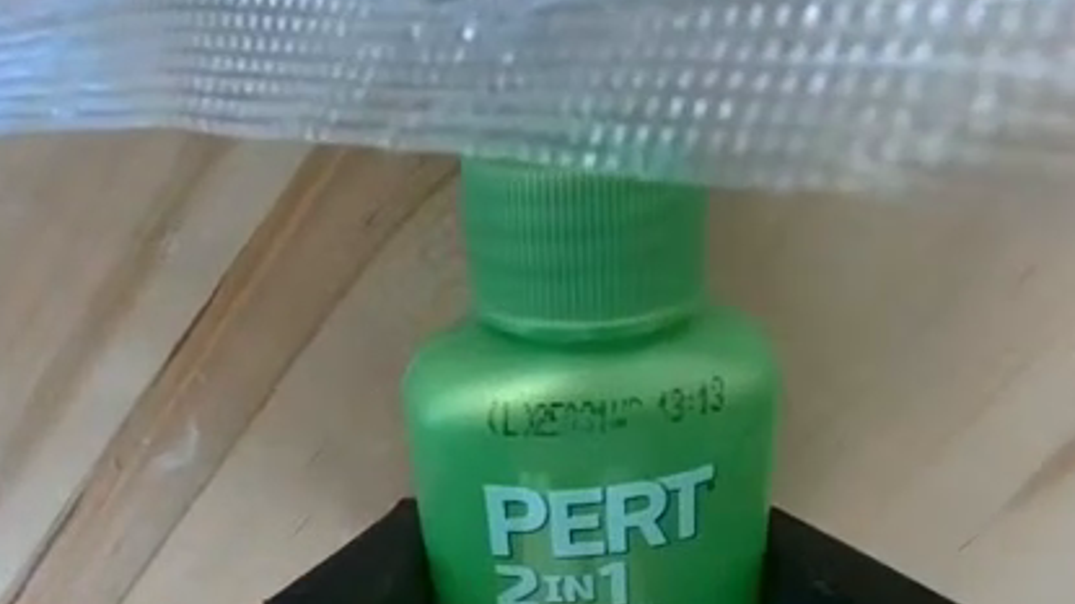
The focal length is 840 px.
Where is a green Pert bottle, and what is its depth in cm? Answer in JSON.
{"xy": [591, 400], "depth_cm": 7.3}
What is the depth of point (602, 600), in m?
0.08
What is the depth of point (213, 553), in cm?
9.4
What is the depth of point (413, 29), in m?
0.07
